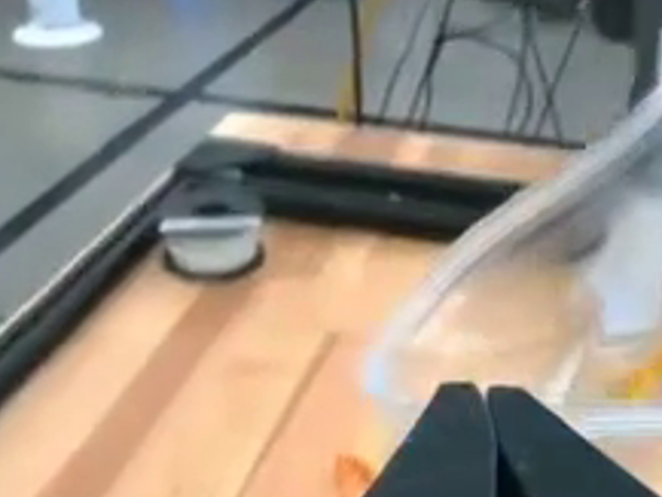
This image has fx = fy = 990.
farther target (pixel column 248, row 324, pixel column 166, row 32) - pixel column 166, row 32
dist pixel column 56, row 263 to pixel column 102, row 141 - 0.7 m
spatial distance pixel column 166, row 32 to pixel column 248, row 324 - 3.3 m
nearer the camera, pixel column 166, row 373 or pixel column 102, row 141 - pixel column 166, row 373
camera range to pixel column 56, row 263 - 2.2 m
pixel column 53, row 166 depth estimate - 2.6 m
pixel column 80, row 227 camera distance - 2.3 m
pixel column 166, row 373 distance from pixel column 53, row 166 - 2.2 m
